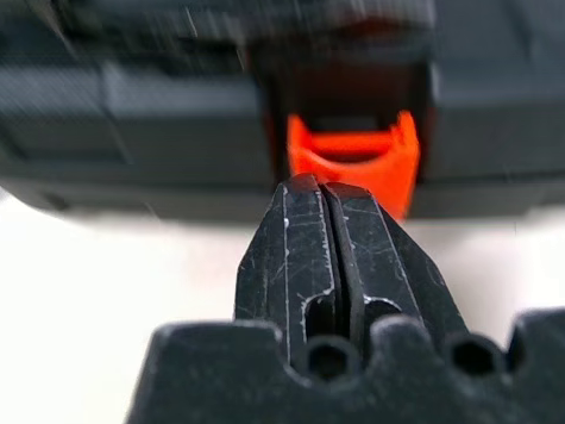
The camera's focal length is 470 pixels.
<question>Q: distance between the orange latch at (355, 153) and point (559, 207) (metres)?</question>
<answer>About 0.072 m apart.</answer>
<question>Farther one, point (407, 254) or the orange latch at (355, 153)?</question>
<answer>The orange latch at (355, 153) sits farther back.</answer>
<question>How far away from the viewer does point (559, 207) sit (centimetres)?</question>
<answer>Approximately 14.2 cm.</answer>
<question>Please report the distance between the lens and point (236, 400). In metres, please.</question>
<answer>About 0.053 m.</answer>
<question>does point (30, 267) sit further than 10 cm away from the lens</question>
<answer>Yes</answer>
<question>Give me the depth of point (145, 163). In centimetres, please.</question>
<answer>12.0 cm or so.</answer>
